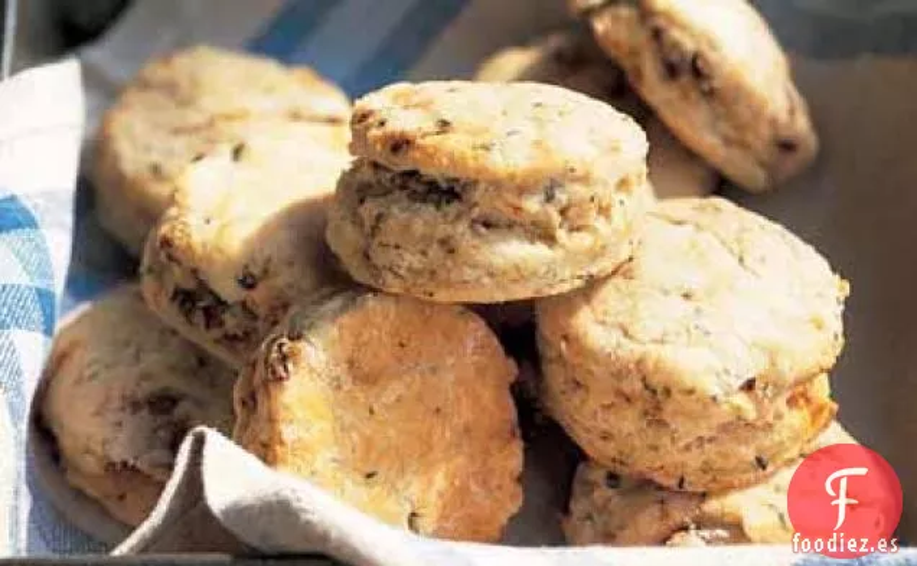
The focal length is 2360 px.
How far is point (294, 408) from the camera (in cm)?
47.2
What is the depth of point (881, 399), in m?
0.546
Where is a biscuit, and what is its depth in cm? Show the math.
Location: (486, 192)
Endpoints: (333, 203), (645, 180)
Span in the image = √((645 − 333)² + (203 − 180)²) = 313 px
Real span ≈ 6.3 cm
Depth = focal length × real span / span in the image = 2360 × 6.3 / 313 = 47.5 cm
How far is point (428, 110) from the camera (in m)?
0.483
